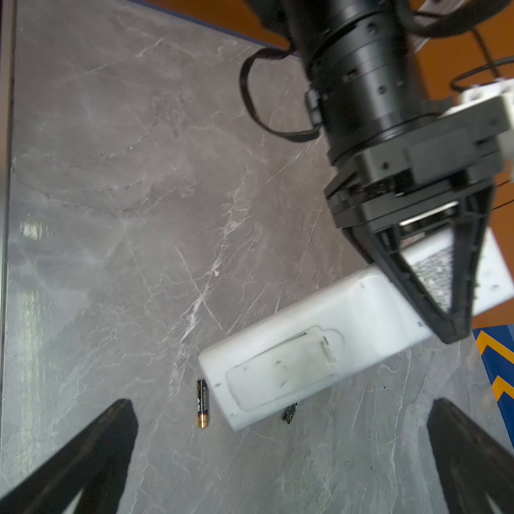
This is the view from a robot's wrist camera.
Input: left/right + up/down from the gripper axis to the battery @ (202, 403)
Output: left: 8.6 cm, then down: 18.7 cm
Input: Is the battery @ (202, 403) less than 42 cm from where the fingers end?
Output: yes
